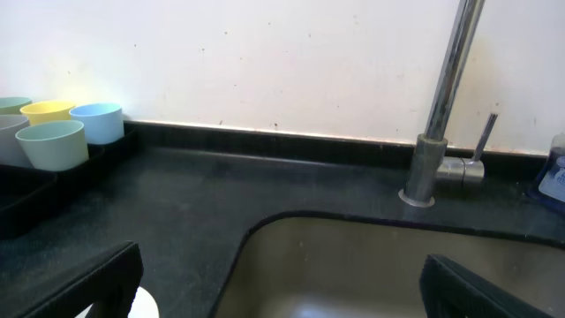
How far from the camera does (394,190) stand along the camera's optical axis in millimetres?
426

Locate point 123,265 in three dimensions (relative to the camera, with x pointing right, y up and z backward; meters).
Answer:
(-0.047, -0.031, -0.086)

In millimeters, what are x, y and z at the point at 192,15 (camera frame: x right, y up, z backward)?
(-135, 224, -441)

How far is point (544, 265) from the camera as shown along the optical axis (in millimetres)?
332

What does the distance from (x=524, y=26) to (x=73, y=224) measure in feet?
2.085

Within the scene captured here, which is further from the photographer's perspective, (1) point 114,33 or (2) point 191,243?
(1) point 114,33

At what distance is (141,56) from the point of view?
48.3 cm

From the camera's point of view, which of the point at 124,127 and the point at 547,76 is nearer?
the point at 547,76

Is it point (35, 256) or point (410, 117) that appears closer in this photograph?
point (35, 256)

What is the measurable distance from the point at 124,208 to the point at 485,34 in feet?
1.790

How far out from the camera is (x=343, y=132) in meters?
0.489

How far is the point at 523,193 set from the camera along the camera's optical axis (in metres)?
0.427

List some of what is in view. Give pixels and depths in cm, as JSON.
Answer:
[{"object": "faucet", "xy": [446, 106], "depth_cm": 34.2}, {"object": "blue bottle", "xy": [555, 172], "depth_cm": 38.9}]

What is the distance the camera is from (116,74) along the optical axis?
506mm

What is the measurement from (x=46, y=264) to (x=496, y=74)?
2.011ft

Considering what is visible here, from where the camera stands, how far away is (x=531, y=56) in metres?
0.399

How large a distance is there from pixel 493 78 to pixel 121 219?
0.550m

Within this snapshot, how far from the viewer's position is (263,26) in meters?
0.434
